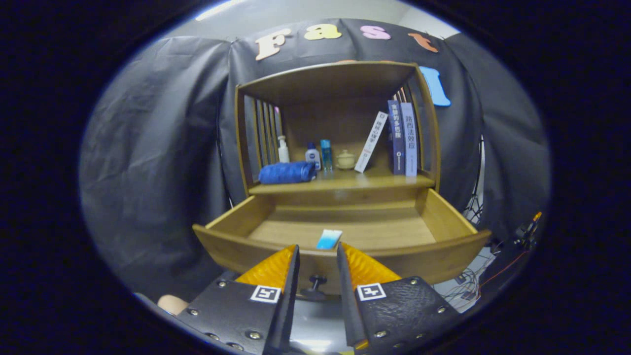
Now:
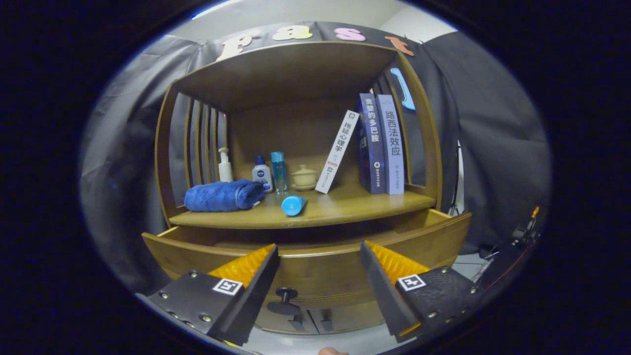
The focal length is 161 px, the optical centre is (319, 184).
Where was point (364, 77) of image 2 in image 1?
[391, 83]
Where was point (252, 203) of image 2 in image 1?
[311, 177]
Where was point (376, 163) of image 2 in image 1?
[398, 153]
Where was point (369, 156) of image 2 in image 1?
[393, 147]
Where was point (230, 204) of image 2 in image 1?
[297, 178]
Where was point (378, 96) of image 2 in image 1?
[401, 103]
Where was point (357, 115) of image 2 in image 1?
[386, 116]
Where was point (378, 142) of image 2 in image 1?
[400, 138]
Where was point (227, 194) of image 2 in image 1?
[294, 171]
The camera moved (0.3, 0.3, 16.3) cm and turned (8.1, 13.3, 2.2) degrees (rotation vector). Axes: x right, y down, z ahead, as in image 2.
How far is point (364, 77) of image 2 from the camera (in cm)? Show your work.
Same point in image 1: (391, 83)
Lens distortion: too large to triangulate
Depth ≈ 36.5 cm
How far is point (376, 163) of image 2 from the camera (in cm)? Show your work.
Same point in image 1: (398, 153)
Lens distortion: too large to triangulate
Depth ≈ 33.4 cm
